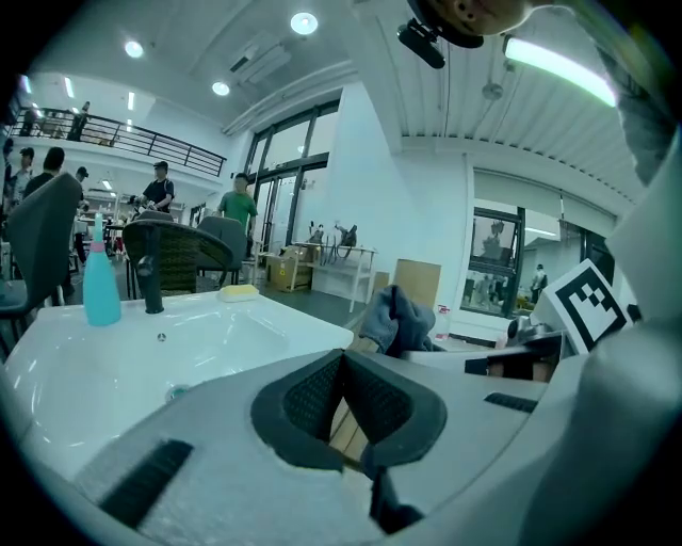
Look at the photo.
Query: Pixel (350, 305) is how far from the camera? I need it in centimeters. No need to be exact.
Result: 206 centimeters or so.
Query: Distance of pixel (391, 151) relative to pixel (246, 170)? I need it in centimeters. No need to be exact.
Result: Close to 443 centimeters.
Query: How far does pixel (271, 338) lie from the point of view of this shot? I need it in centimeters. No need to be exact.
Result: The camera is 29 centimeters from pixel (271, 338).
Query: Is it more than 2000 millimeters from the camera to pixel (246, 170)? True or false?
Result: true
